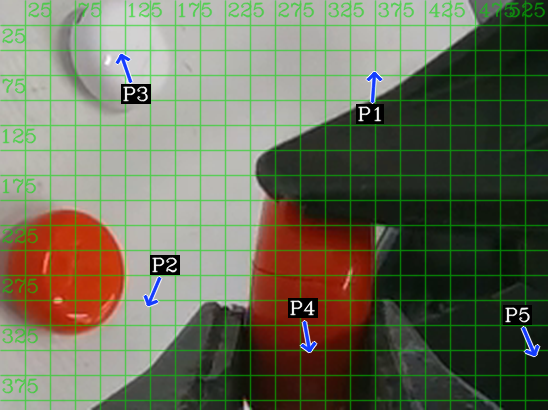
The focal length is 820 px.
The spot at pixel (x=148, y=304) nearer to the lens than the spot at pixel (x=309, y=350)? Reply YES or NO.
NO.
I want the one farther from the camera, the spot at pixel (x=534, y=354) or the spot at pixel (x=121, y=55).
The spot at pixel (x=121, y=55).
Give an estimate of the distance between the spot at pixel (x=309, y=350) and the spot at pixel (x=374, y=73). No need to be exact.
About 46 cm.
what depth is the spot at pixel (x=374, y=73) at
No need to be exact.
About 57 cm.
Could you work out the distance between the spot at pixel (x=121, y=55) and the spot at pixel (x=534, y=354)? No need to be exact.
About 24 cm.
